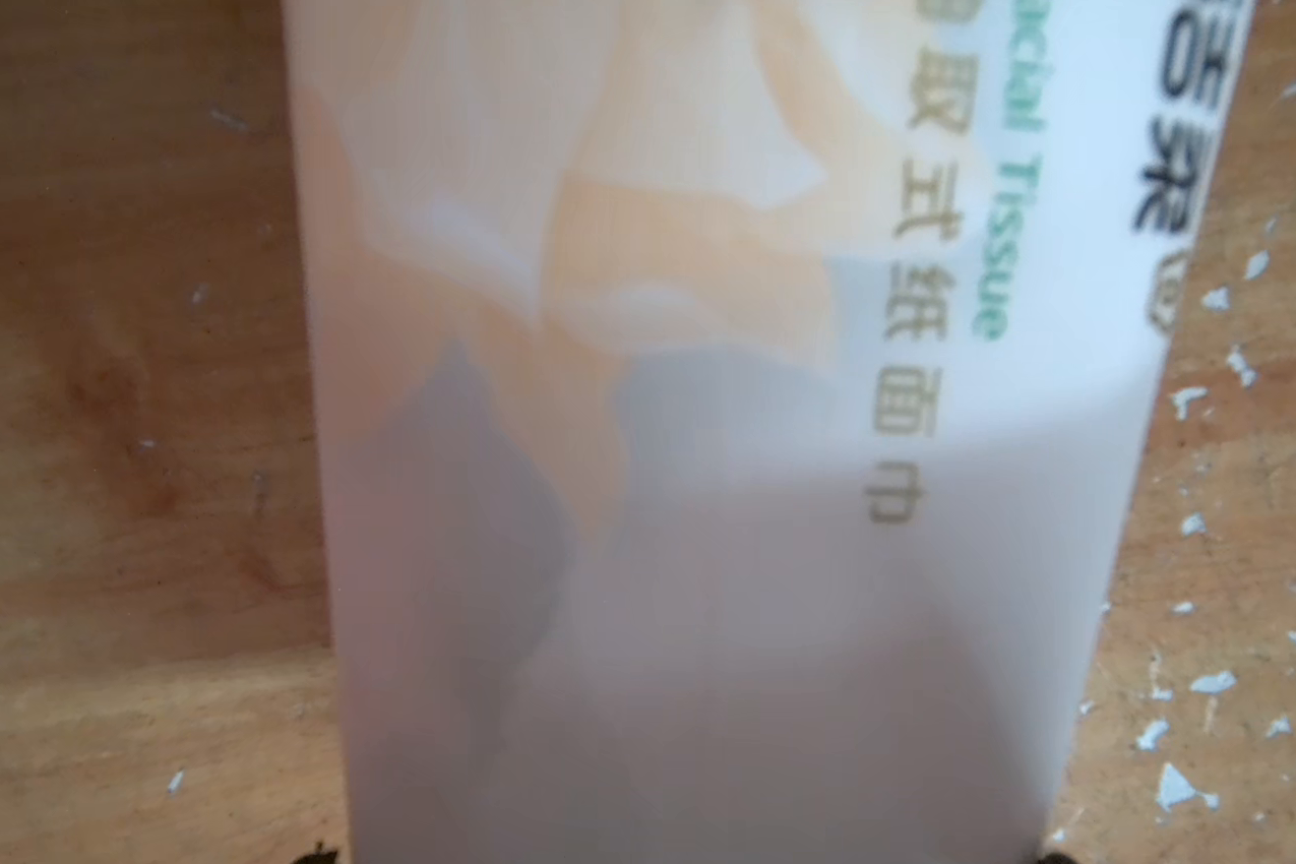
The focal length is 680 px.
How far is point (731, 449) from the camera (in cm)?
6.4
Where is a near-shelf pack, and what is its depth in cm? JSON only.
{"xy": [723, 435], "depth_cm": 6.4}
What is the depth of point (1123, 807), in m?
0.146
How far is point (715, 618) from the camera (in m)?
0.069
